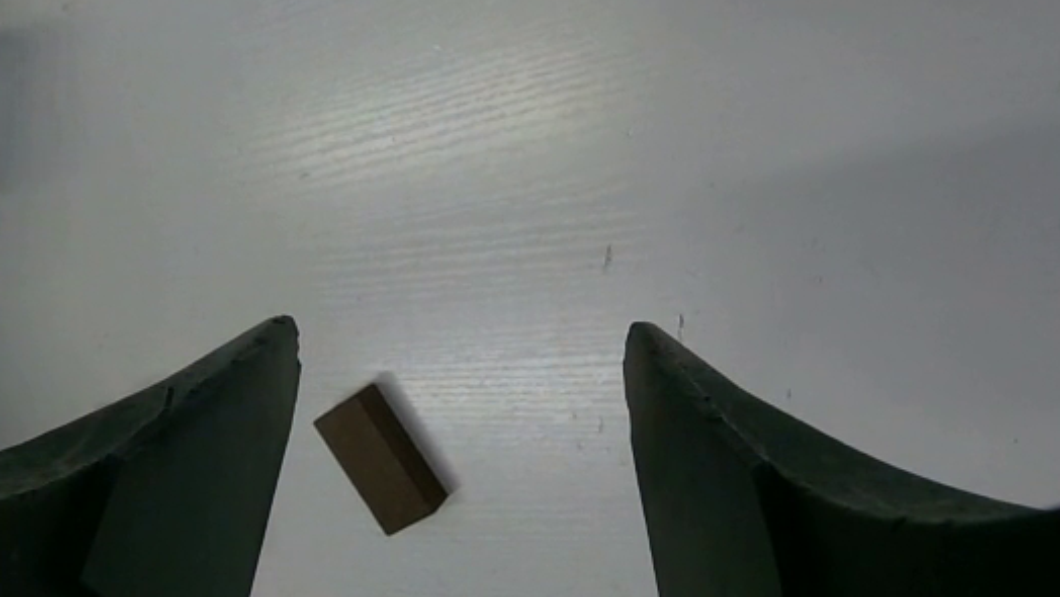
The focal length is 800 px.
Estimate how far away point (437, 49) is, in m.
0.302
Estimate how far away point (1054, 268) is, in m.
0.240
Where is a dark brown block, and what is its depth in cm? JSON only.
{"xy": [393, 476], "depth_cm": 33.5}
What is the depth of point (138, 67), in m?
0.360
